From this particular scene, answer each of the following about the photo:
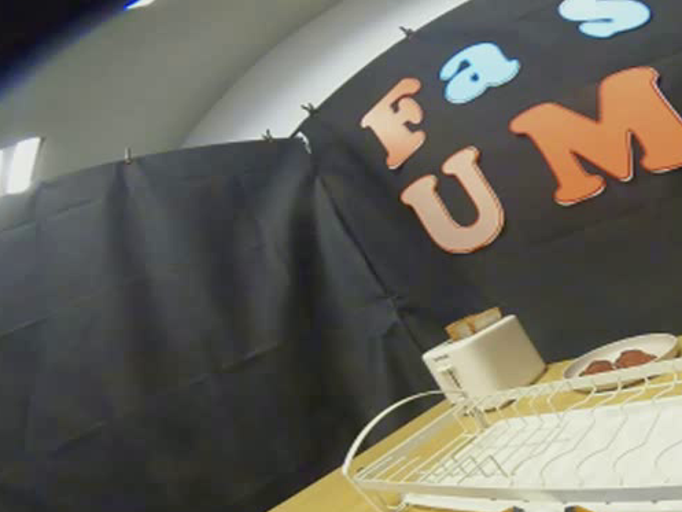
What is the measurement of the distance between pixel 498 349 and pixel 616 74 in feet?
2.124

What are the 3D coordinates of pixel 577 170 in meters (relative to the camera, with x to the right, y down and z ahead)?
(0.438, -0.212, 0.789)

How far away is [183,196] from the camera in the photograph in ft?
4.029

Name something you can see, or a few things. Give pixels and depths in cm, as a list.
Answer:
- emptied dish rack [588, 445]: 37.7 cm

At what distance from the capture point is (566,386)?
0.488m

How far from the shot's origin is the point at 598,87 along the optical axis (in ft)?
2.367

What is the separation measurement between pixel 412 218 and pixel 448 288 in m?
0.234

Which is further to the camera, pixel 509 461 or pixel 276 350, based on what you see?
pixel 276 350

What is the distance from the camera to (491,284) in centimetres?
100.9

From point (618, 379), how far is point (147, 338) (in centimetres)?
100.1

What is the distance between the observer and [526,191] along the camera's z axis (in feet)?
2.924

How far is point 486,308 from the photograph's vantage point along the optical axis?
3.385ft

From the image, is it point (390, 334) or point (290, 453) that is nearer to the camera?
point (290, 453)

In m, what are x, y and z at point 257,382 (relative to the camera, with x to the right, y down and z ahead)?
(-0.228, 0.342, 1.100)

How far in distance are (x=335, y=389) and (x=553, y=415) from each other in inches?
29.64

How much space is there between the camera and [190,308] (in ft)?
3.627

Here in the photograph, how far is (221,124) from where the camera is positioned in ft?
7.083

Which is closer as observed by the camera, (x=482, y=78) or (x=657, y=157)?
(x=657, y=157)
